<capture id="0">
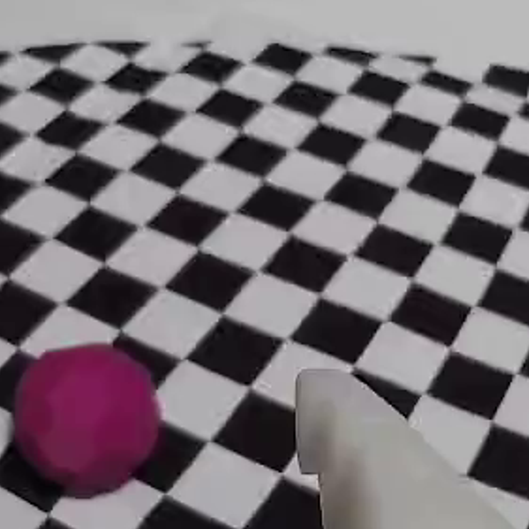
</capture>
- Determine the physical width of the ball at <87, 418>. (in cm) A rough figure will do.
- 3 centimeters
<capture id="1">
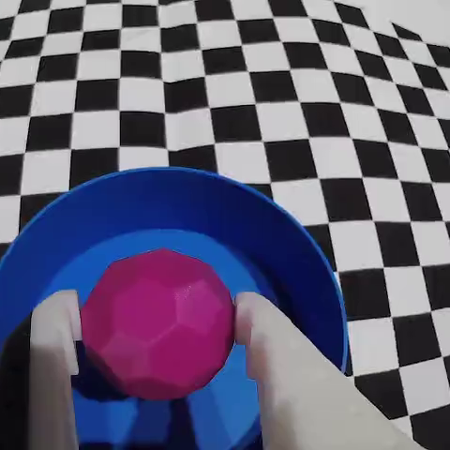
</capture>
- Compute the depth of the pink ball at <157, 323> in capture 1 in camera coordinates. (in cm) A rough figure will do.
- 12 centimeters
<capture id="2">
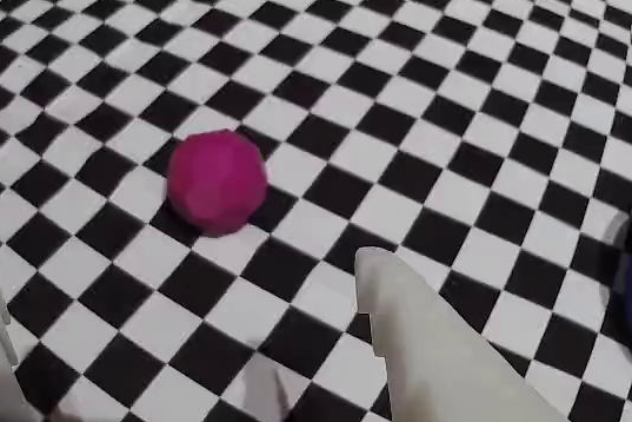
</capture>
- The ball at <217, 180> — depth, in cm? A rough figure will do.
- 20 centimeters
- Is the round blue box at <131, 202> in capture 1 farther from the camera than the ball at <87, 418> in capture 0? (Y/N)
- N
